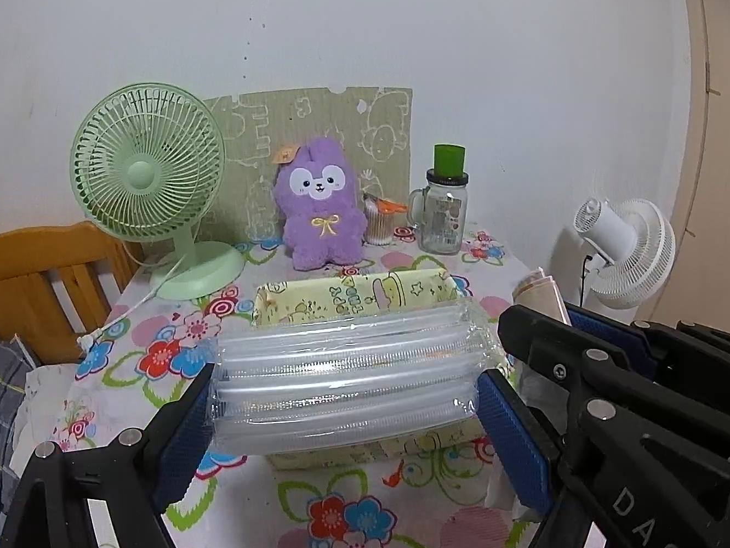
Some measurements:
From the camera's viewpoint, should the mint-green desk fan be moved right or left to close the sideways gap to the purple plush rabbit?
right
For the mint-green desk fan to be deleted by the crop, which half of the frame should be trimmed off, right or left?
left
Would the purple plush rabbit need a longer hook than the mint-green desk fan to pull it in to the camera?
yes
